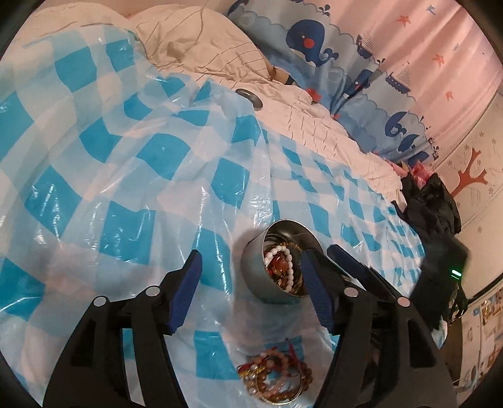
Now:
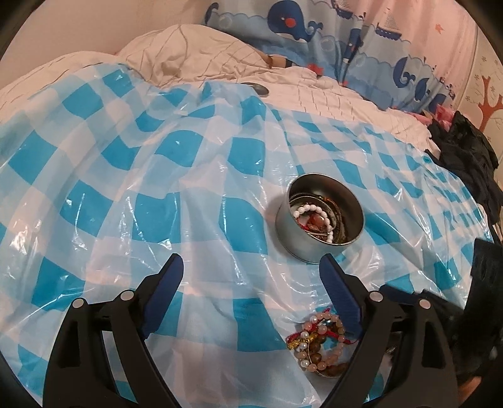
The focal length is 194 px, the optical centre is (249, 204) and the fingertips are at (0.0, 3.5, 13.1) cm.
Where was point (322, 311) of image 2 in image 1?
[271, 348]
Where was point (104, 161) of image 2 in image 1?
[80, 146]
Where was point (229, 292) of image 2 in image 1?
[192, 323]
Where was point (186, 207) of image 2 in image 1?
[160, 229]
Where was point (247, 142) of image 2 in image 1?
[233, 166]
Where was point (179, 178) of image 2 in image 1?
[157, 194]
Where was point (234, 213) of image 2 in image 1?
[206, 246]
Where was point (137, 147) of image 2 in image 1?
[118, 136]
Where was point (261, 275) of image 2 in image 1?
[222, 310]
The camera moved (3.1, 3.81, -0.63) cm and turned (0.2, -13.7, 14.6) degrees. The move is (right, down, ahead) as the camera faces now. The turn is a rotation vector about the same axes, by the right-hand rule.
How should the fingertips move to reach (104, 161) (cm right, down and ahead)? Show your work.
In image 1: (80, 146)
Lens distortion: too large to triangulate
Depth ≈ 20.6 cm
Right of the camera ≈ -19.9 cm
Down from the camera ≈ -5.8 cm
Offset = (right, down, depth) - fingertips = (-19.9, -5.8, 20.6) - (0.0, 3.5, 13.1) = (-19.9, -9.3, 7.5) cm
If I closed now, would that point be between the fingertips? no
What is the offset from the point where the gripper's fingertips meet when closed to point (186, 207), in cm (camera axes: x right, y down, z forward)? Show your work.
In image 1: (160, 229)
Lens distortion: too large to triangulate
Depth ≈ 19.2 cm
Right of the camera ≈ -6.5 cm
Down from the camera ≈ 0.4 cm
Offset = (right, down, depth) - fingertips = (-6.5, 0.4, 19.2) - (0.0, 3.5, 13.1) = (-6.5, -3.1, 6.1) cm
If I closed now, would that point be between the fingertips? no
